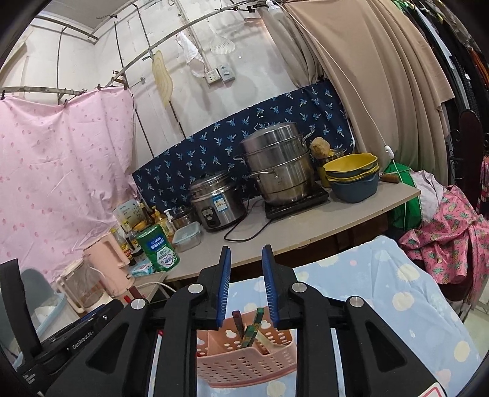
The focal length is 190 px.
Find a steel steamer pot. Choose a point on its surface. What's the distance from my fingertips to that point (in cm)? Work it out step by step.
Where the fingertips would meet: at (247, 257), depth ≈ 12.9 cm
Steel steamer pot: at (275, 152), depth ≈ 71.1 cm
Forward = object depth - fingertip depth = 71.1 - 12.9 = 58.2 cm
Right of the fingertips ≈ 11.5 cm
Down from the fingertips ≈ -24.2 cm
Straight-line distance = √(forward² + right² + down²) = √(58.2² + 11.5² + (-24.2)²) = 64.1 cm
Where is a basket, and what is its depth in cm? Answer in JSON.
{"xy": [223, 364], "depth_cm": 19.5}
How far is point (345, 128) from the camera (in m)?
0.879
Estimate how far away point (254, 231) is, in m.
0.787
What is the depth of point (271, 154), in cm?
71.8
